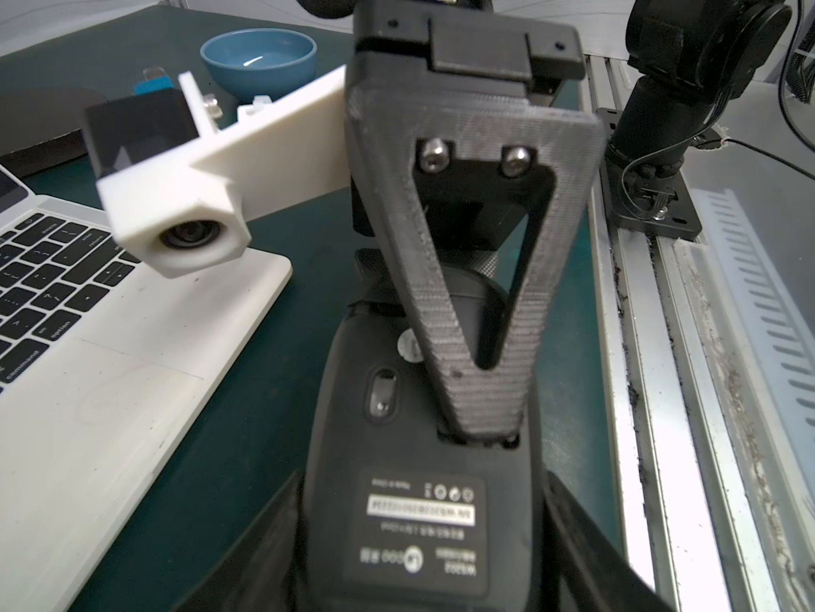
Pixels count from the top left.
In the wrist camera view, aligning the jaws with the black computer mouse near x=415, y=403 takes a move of 0 cm left and 3 cm up.
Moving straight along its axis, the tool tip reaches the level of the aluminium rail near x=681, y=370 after 10 cm.
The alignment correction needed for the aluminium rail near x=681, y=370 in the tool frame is 15 cm right and 4 cm down.
